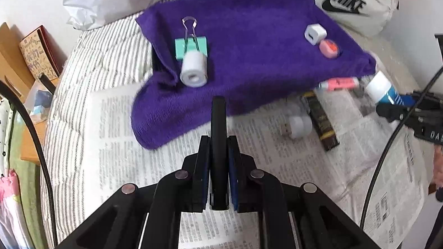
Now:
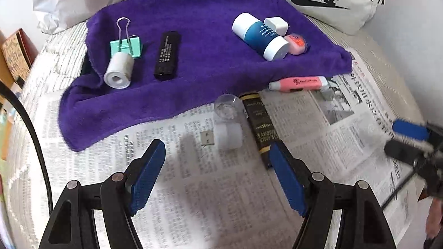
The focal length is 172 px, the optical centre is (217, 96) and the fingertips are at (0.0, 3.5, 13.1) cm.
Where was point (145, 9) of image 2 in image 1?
[197, 10]
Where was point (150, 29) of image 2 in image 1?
[206, 29]
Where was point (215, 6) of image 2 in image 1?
[261, 11]
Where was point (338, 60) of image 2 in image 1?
[366, 65]
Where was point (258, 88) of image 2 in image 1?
[311, 87]
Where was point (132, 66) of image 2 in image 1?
[206, 65]
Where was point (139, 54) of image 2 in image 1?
[207, 53]
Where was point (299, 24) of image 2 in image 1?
[333, 31]
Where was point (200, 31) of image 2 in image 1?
[253, 34]
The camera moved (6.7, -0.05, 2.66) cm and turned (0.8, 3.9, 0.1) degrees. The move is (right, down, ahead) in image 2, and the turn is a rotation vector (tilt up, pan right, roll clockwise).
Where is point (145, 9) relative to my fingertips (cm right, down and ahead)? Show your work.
In image 1: (197, 10)
Lens distortion: too large to triangulate
Depth ≈ 24.4 cm
Right of the camera ≈ -12.1 cm
Down from the camera ≈ -14.6 cm
From the fingertips = (right, down, depth) - fingertips = (-12.1, -14.6, 24.4) - (0.0, 3.5, 13.1) = (-12.1, -18.1, 11.3) cm
Between the fingers? no
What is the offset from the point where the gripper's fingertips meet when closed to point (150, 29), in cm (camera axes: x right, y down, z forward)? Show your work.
In image 1: (206, 29)
Lens distortion: too large to triangulate
Depth ≈ 23.2 cm
Right of the camera ≈ -10.2 cm
Down from the camera ≈ -10.2 cm
From the fingertips = (right, down, depth) - fingertips = (-10.2, -10.2, 23.2) - (0.0, 3.5, 13.1) = (-10.2, -13.7, 10.1) cm
Between the fingers? no
